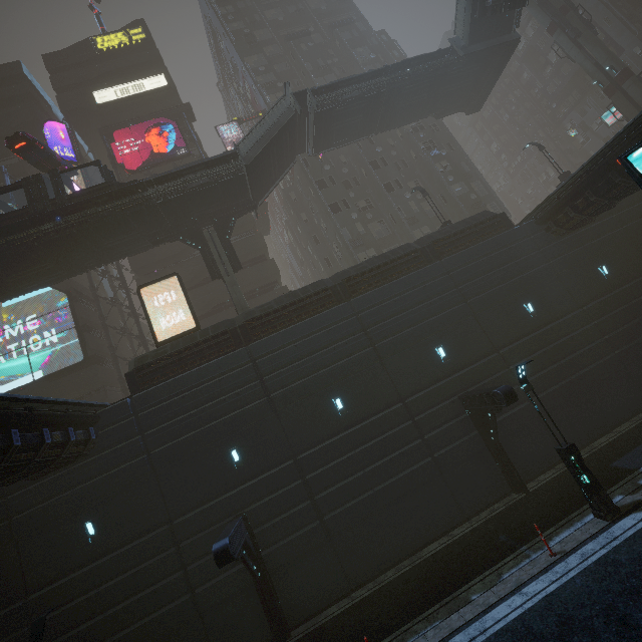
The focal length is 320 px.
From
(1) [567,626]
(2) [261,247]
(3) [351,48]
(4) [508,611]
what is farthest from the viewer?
(3) [351,48]

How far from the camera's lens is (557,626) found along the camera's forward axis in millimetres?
8141

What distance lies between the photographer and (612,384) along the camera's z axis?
17.2 metres

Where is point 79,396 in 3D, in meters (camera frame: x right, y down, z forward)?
(-20.01, 6.28, 26.62)

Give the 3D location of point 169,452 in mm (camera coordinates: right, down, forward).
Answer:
(-7028, 6100, 14844)

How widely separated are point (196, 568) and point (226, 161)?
22.0 meters

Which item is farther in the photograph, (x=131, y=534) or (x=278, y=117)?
(x=278, y=117)

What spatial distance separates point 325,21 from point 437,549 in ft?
181

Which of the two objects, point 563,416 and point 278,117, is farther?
point 278,117

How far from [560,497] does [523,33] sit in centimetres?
6936

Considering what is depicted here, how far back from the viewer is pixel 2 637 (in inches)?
502

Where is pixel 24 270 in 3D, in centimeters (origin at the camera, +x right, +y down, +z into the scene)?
(-1873, -320, 2028)

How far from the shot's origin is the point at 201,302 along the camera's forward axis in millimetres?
28266

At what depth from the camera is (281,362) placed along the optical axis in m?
16.4

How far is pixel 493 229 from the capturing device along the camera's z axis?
790 inches

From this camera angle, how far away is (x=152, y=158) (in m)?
30.4

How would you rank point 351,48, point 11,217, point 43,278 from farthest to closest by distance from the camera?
1. point 351,48
2. point 43,278
3. point 11,217

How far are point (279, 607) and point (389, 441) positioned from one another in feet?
26.6

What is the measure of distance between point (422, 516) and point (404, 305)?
405 inches

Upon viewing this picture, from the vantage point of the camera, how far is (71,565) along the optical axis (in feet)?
44.5

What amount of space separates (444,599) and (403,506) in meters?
4.18

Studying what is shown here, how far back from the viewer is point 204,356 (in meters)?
17.0
